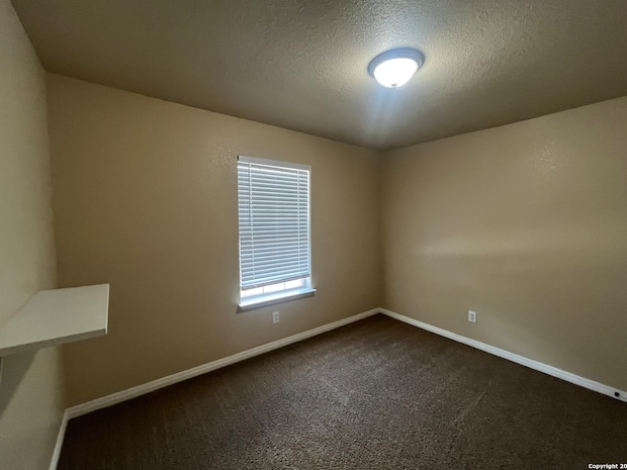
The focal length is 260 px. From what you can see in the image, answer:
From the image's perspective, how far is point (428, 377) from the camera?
2.33m

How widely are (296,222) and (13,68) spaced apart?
2.24 meters

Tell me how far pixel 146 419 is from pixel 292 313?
5.01 feet

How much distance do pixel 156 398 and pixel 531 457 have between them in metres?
2.57

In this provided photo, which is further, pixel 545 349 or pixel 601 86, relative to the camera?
pixel 545 349

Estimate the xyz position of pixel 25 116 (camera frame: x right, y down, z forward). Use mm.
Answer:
(-1448, -595, 1306)

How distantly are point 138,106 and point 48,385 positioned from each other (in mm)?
1918

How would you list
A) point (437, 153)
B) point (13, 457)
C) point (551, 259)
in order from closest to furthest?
1. point (13, 457)
2. point (551, 259)
3. point (437, 153)

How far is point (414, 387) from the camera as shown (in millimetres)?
2193

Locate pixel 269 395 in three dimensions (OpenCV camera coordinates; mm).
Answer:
(-353, 1284, 2091)

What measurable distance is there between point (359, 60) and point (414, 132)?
1604 millimetres

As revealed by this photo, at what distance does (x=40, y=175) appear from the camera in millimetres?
1534

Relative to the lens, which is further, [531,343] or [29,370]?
[531,343]

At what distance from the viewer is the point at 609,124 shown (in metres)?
2.06

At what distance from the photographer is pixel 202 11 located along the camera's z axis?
120 cm

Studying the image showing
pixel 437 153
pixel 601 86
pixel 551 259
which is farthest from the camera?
pixel 437 153

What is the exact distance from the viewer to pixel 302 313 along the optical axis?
305cm

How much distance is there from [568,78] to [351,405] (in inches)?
108

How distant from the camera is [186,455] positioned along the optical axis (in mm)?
1563

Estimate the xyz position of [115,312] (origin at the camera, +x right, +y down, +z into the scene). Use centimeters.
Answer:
(-151, 59, 199)

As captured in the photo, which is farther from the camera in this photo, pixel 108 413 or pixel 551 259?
pixel 551 259

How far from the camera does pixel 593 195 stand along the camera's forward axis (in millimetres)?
2147

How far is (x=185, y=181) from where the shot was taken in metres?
2.24
